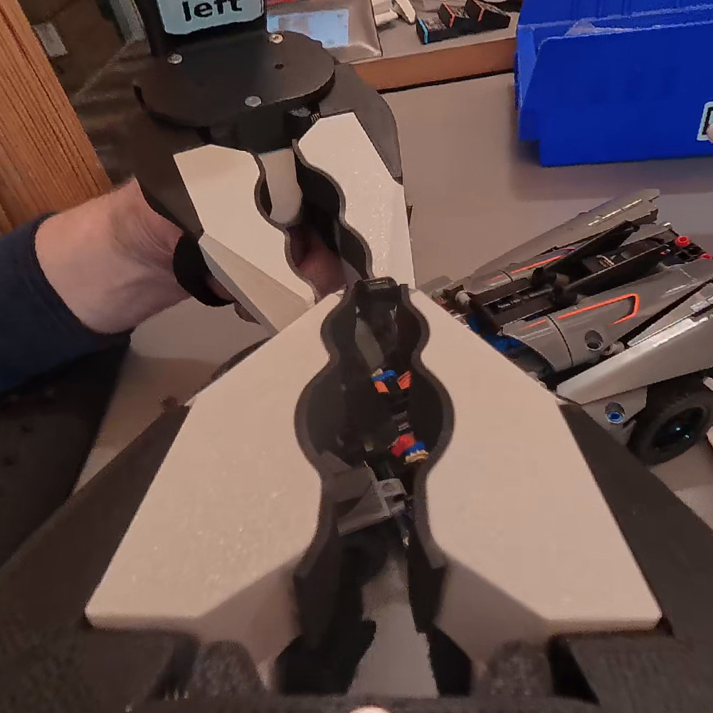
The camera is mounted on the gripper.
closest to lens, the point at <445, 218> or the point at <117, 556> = The point at <117, 556>.
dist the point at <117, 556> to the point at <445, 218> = 0.403 metres.
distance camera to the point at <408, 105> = 0.602 metres.
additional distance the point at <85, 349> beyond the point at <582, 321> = 0.102 metres.
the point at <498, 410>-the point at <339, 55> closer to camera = The point at <498, 410>.
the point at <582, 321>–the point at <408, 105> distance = 0.442 metres.
